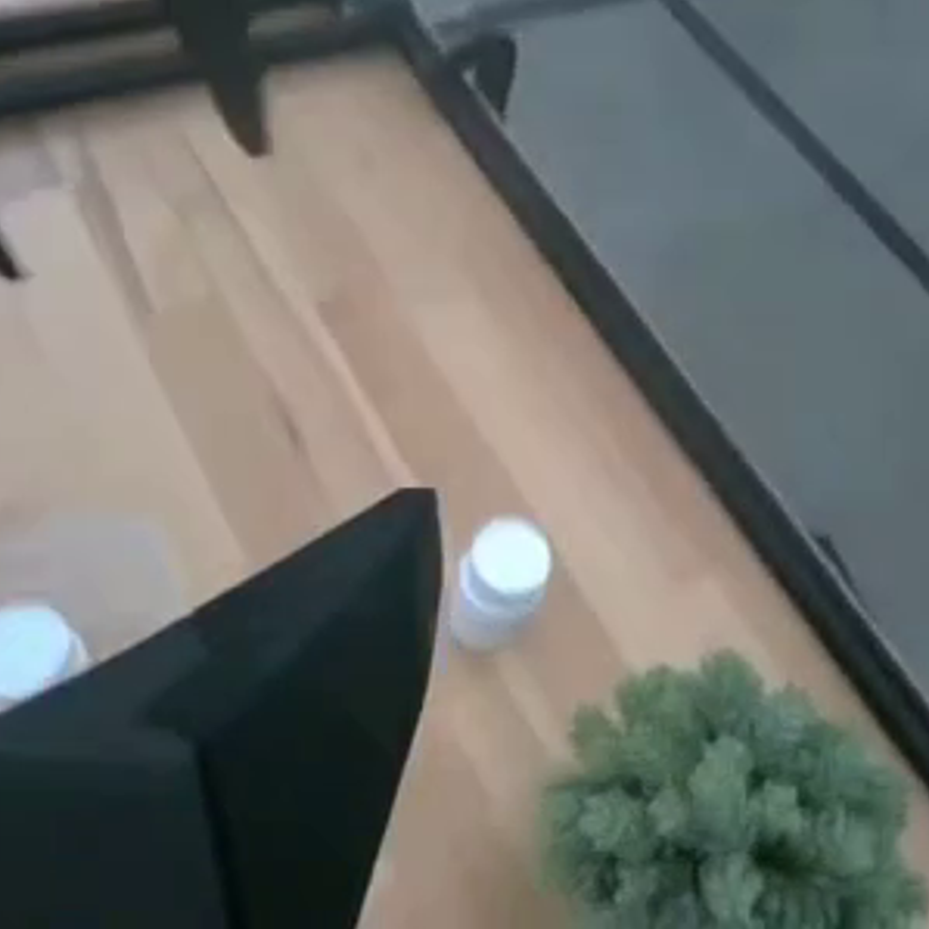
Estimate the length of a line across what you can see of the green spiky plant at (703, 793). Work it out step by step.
True span ≈ 13.4 cm
Opposite edges: (548, 793), (902, 793)
Apparent span = 902 - 548 = 354 px
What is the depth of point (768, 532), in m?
0.558
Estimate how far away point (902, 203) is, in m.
2.130
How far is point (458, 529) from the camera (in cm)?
52.5
